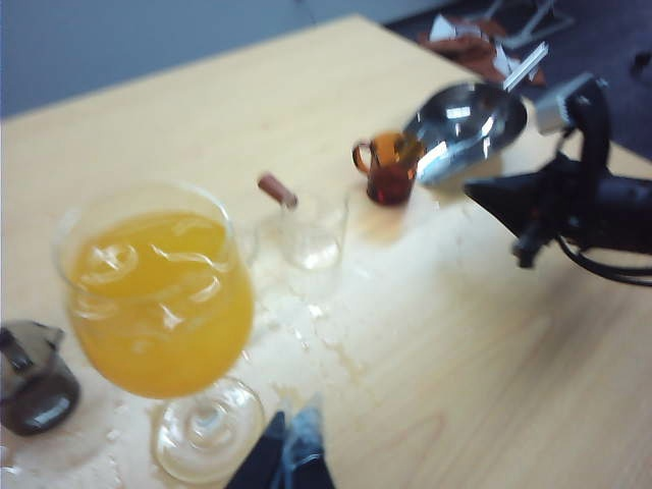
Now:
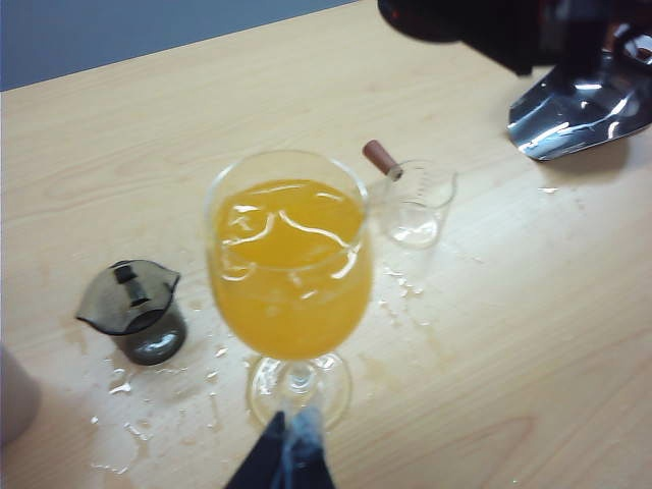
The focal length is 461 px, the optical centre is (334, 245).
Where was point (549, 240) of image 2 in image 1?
[441, 248]
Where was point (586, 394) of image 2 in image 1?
[489, 386]
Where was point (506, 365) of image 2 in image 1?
[414, 370]
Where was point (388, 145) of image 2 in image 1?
[283, 177]
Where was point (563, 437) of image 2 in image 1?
[474, 431]
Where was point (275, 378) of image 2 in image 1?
[181, 424]
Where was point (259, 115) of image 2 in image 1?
[148, 159]
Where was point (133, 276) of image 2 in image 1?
[13, 340]
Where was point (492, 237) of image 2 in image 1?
[389, 251]
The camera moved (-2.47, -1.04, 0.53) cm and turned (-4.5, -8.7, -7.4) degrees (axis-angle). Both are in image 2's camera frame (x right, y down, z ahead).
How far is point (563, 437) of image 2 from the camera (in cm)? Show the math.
Same point in image 1: (474, 431)
Lens distortion: small
Corrected for the turn = (474, 431) rotated by (4.5, 8.7, 7.4) degrees = (525, 420)
Parallax in x = 525 - 563 = -38 px
Pixels from centre = 525 - 334 = 191 px
Depth = (focal length * move right - pixels from centre * move ahead) / parallax = (461 * (-2.47) - 191 * 0.53) / (-38) = (-1138.67 - 101.23) / (-38) = -1239.9 / (-38) = 32.6 cm
